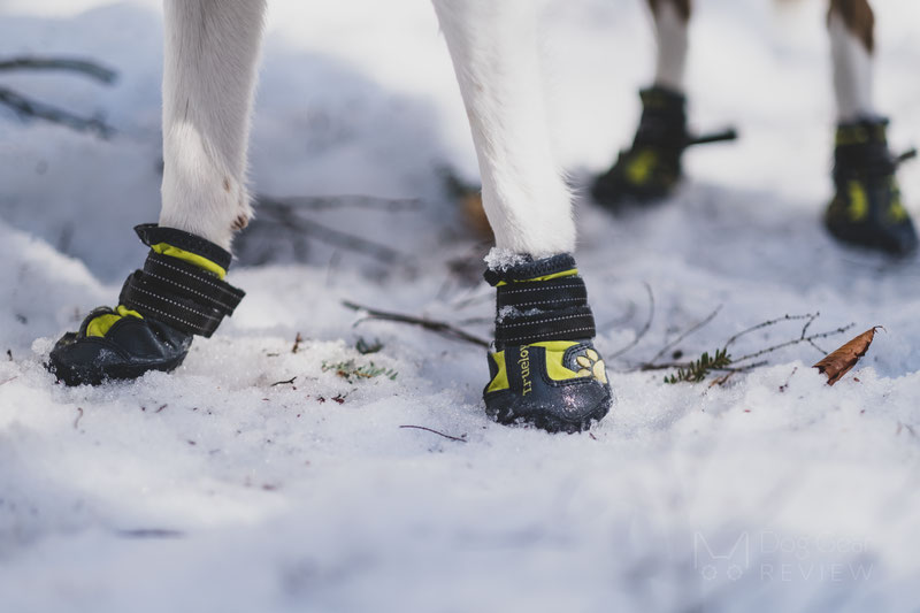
**What length does the black and yellow dog boot @ x=151, y=313 have (centimetres)? Tell me briefly.**
Somewhere around 11 cm.

**How wide is the fallen branch @ x=734, y=362 from the gripper's point of view (centimetres)? Tell me briefly.**
4 cm or so.

**What distance separates the fallen branch @ x=734, y=362 from the camera (centimetres)? Tell me briefly.**
54 cm.

